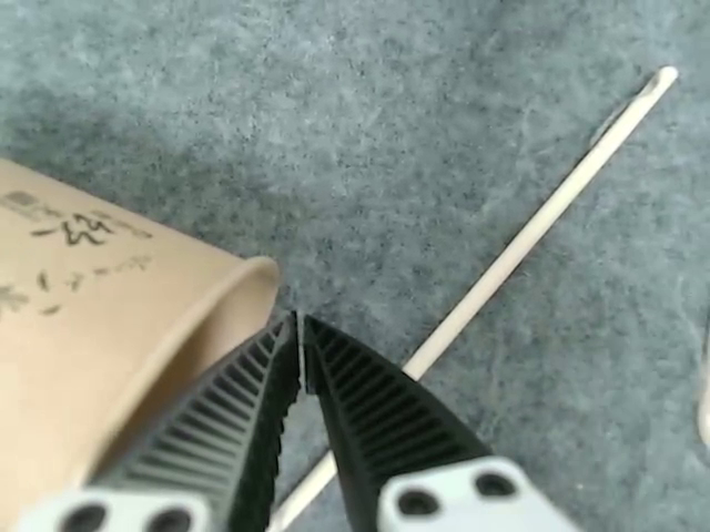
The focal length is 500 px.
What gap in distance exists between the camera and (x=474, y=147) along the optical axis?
6.08 inches

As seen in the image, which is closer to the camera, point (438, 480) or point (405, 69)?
point (438, 480)

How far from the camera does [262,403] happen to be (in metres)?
0.094

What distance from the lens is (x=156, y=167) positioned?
0.479 ft

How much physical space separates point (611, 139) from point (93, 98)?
0.157 metres

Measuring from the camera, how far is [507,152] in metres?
0.155

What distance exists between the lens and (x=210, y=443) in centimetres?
8.3

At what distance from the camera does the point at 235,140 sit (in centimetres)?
14.7

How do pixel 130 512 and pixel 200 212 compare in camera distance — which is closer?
pixel 130 512

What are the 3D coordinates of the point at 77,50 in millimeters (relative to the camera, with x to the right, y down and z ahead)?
(-79, -62, 142)

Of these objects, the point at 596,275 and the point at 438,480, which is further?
the point at 596,275

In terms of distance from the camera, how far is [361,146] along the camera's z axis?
151 mm

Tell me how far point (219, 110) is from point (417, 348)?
9.3 centimetres

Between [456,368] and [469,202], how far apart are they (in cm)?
5.2

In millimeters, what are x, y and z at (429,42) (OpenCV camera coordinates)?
(23, -68, 151)

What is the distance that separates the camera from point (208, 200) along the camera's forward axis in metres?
0.148

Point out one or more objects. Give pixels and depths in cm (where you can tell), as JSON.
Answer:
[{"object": "cup", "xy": [101, 333]}, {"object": "single chopstick", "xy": [534, 228], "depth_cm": 15.7}]

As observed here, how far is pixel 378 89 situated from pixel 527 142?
0.049 meters
